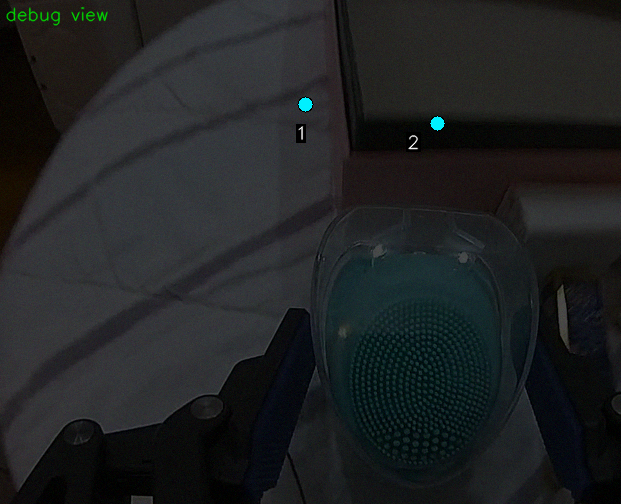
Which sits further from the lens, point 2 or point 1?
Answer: Point 1
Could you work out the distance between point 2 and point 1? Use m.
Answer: Approx. 0.102 metres
